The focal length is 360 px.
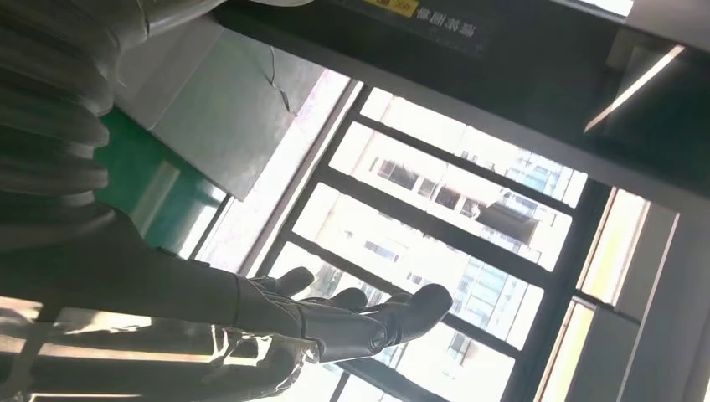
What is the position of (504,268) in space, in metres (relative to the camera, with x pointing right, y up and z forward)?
(0.723, -0.301, 1.727)

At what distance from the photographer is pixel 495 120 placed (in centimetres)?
32.1

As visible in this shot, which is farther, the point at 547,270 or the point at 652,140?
the point at 547,270

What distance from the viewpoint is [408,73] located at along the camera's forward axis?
13.26 inches

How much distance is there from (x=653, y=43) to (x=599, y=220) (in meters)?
1.74

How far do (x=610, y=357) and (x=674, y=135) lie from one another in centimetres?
153.0

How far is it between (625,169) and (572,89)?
3.16 inches

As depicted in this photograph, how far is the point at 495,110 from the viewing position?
1.044ft

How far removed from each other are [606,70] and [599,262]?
1.67 meters

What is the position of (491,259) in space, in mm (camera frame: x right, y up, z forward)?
(670, -261, 1757)

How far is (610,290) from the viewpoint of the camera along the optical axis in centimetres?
158.5

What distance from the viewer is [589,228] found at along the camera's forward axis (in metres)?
1.74

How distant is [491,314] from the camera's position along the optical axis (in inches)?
64.81

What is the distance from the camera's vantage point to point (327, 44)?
14.06 inches

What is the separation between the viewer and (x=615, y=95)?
300 millimetres

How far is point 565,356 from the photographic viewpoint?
1.51 meters

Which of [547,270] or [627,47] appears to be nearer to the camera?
[627,47]

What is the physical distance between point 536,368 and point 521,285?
0.36m

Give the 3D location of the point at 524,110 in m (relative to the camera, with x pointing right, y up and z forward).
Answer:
(0.149, 0.083, 0.313)

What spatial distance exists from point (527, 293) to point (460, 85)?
159.2cm

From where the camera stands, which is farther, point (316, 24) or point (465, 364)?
point (465, 364)
